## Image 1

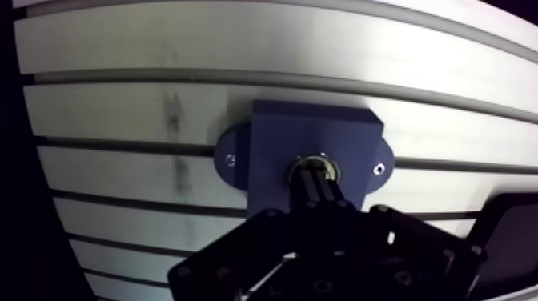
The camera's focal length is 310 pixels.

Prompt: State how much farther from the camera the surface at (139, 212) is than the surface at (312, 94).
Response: 0.046 m

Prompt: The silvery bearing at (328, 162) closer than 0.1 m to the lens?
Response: No

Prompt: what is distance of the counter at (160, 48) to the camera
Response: 0.168 m

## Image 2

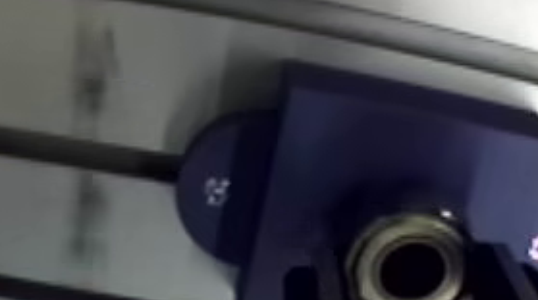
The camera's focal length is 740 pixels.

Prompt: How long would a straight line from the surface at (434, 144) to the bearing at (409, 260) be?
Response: 0.029 m

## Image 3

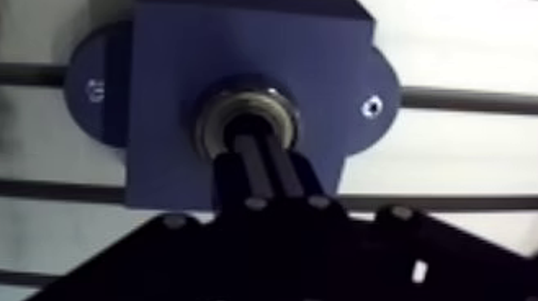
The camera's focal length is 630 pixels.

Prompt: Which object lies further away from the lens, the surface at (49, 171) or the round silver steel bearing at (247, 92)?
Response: The surface at (49, 171)

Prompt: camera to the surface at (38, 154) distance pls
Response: 0.224 m

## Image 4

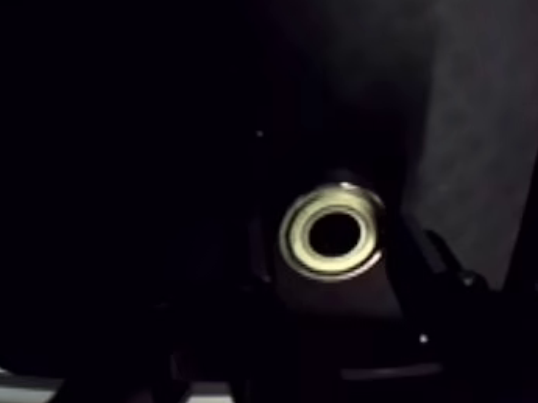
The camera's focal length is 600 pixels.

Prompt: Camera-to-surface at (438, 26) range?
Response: 0.160 m

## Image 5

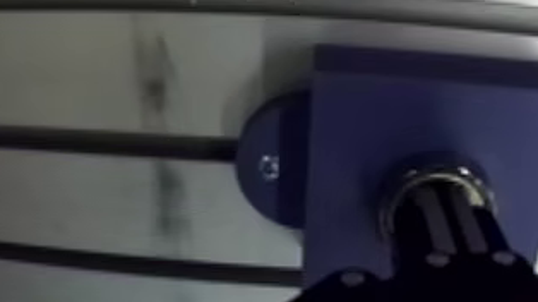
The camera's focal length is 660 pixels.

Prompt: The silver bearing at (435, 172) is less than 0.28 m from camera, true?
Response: Yes

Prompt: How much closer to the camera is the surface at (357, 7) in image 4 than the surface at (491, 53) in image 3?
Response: 0.077 m

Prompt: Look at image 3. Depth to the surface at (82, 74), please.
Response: 0.201 m

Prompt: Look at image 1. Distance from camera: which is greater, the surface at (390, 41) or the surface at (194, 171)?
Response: The surface at (194, 171)

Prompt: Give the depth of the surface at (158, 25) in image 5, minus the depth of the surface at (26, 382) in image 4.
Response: -0.033 m

